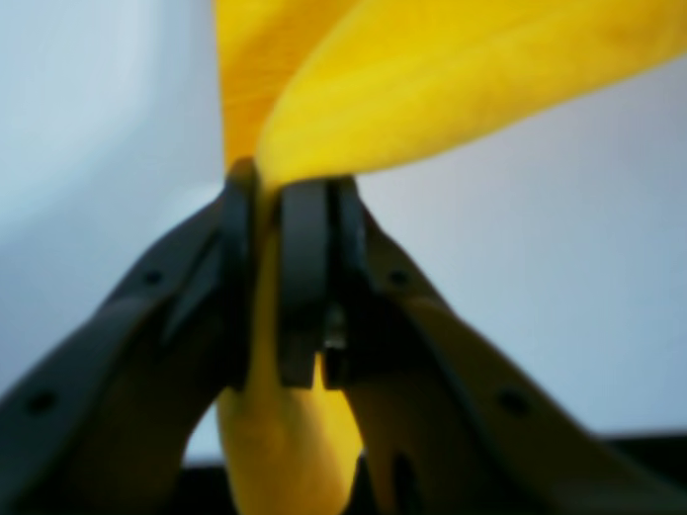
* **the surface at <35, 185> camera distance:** 0.21 m
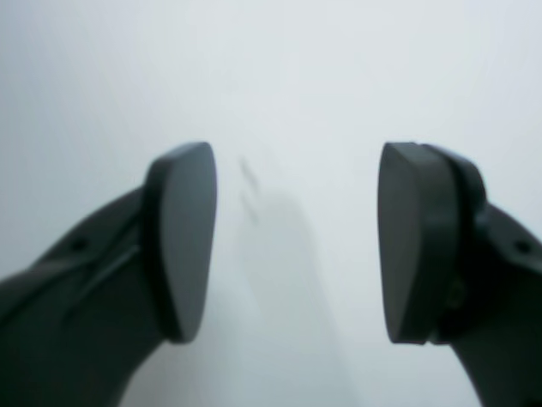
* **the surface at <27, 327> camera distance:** 0.07 m
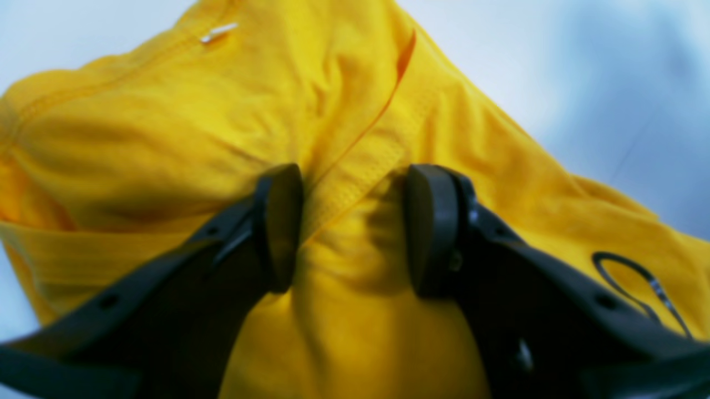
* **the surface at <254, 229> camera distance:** 0.08 m
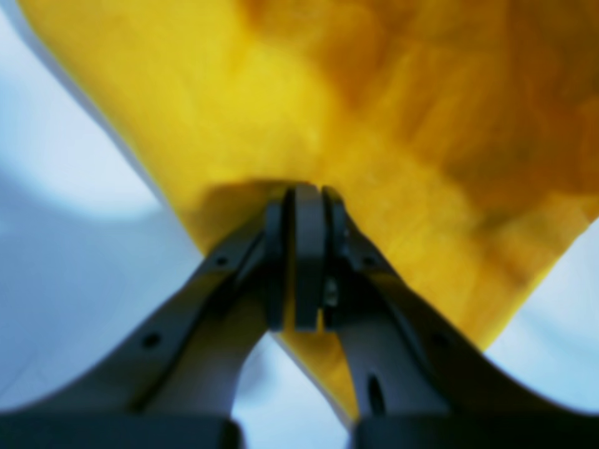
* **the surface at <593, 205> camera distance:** 0.15 m
